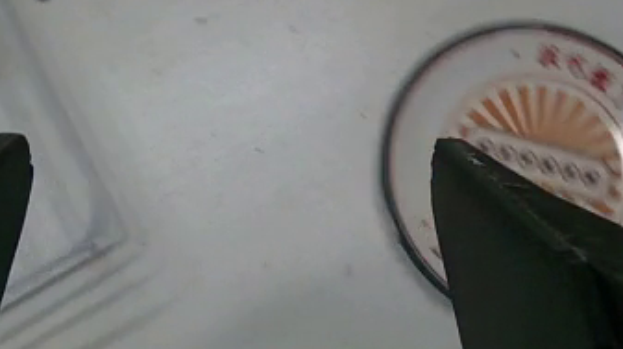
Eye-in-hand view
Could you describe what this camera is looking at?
The camera looks down at a pale, slightly speckled surface between two dark gripper fingers. On the right is a round, dark-rimmed item with an orange sunburst design and red characters, partly hidden by a finger. On the left is the corner of a clear or whitish container.

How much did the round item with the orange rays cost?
The photo doesn't show its price, so I can't tell.

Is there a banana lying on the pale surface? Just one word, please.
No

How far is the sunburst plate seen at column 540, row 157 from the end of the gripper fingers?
328 millimeters, roughly.

